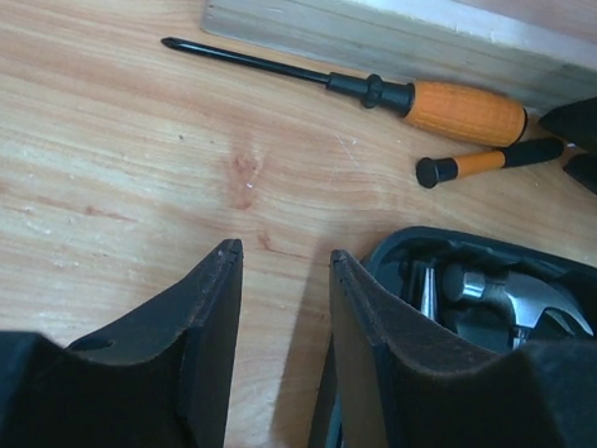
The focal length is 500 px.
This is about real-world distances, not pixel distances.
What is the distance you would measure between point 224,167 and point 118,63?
0.068m

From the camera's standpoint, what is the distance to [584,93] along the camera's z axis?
257mm

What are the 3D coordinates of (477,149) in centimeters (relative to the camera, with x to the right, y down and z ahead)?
(9.8, -4.1, 27.0)

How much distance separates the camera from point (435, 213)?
25.6cm

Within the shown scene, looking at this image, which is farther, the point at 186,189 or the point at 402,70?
the point at 402,70

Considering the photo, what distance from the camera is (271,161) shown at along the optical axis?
233 mm

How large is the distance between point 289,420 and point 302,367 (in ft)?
0.074

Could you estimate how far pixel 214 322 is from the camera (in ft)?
0.315

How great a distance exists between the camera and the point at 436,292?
0.228 metres

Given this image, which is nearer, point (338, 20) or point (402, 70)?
point (338, 20)

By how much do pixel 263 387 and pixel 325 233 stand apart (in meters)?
0.074

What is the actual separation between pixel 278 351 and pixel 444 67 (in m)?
0.159

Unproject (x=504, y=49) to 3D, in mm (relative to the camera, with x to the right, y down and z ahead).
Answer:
(95, -80, 225)

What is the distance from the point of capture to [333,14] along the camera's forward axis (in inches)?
8.28

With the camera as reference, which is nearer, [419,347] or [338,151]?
[419,347]

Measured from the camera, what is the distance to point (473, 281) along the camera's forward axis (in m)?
0.225

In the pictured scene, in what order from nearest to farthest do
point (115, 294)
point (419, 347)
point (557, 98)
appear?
point (419, 347) → point (115, 294) → point (557, 98)

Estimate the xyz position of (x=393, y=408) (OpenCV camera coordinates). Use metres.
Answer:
(0.011, 0.021, 0.059)

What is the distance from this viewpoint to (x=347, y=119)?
25.0 centimetres

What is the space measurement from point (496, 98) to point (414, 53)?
51 millimetres

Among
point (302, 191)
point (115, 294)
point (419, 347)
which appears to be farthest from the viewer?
point (302, 191)

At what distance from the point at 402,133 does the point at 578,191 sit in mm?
116

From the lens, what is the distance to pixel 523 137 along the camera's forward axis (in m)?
0.279
